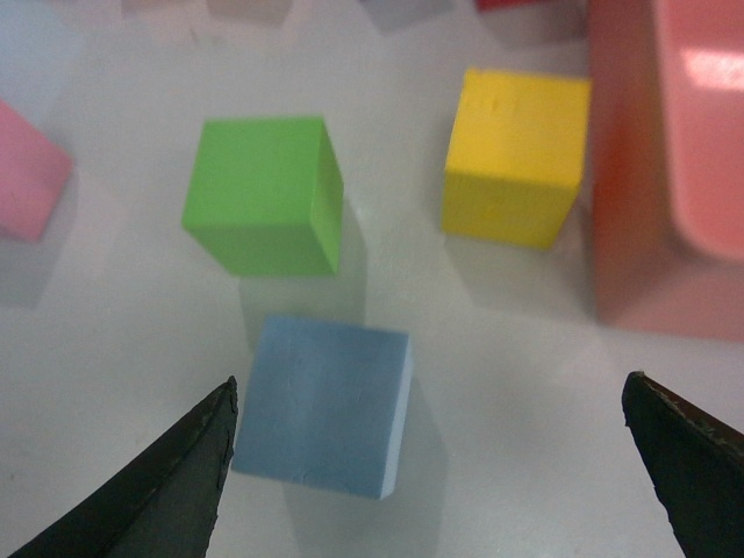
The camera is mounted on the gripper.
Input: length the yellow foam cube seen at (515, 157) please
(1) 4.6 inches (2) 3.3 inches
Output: (2) 3.3 inches
